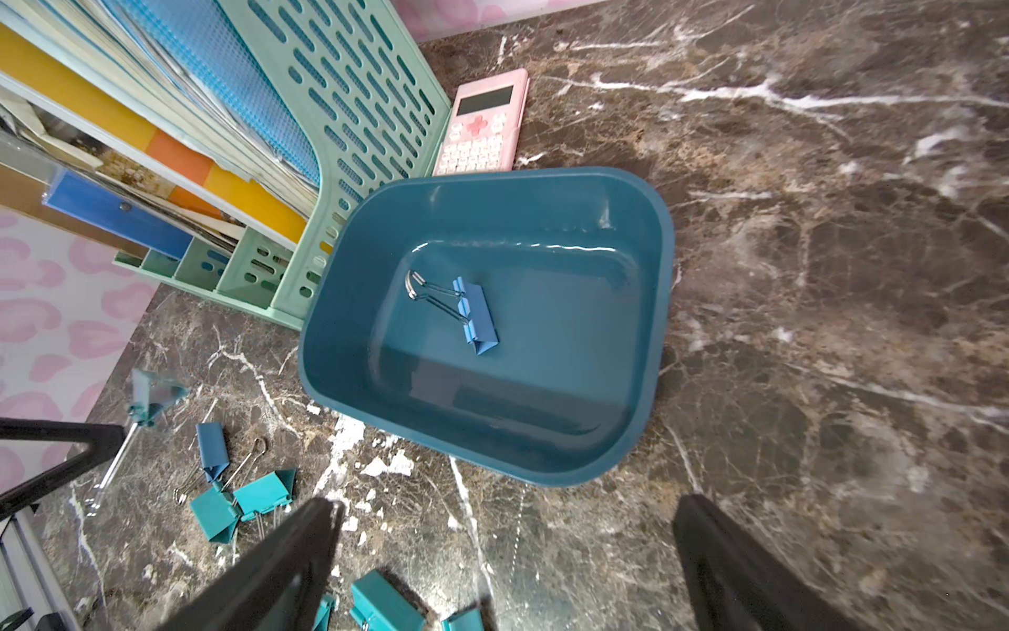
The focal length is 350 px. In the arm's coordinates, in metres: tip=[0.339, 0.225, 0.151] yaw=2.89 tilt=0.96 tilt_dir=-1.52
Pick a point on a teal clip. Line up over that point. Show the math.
Teal clip: at (264, 494)
Spot straight below the gripper: (595, 505)
Offset right in the picture ≈ -0.275 m
Offset up in the picture ≈ 0.004 m
Picture right, in the arm's axes = (cos(yaw), sin(yaw)) = (cos(2.89), sin(2.89)) = (-0.969, 0.249)
Picture up, in the arm's axes = (-sin(yaw), cos(yaw)) = (-0.249, -0.969)
Move = offset right × picture right + offset up × picture up = -0.275 × (-0.969, 0.249) + 0.004 × (-0.249, -0.969) = (0.265, -0.072) m
New position = tip + move = (0.339, 0.225) + (0.265, -0.072) = (0.604, 0.153) m
Length of the move = √(0.265² + (-0.072)²) = 0.275 m
Lined up before moving (within 0.02 m)? 0.275 ≥ 0.02, so no
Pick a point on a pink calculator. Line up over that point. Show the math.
Pink calculator: at (481, 136)
Spot straight below the gripper: (595, 505)
Offset right in the picture ≈ -0.070 m
Offset up in the picture ≈ 0.288 m
Picture right, in the arm's axes = (cos(yaw), sin(yaw)) = (cos(2.89), sin(2.89)) = (-0.969, 0.249)
Picture up, in the arm's axes = (-sin(yaw), cos(yaw)) = (-0.249, -0.969)
Move = offset right × picture right + offset up × picture up = -0.070 × (-0.969, 0.249) + 0.288 × (-0.249, -0.969) = (-0.004, -0.297) m
New position = tip + move = (0.339, 0.225) + (-0.004, -0.297) = (0.335, -0.072) m
Length of the move = √((-0.004)² + (-0.297)²) = 0.297 m
Lined up before moving (within 0.02 m)? 0.297 ≥ 0.02, so no
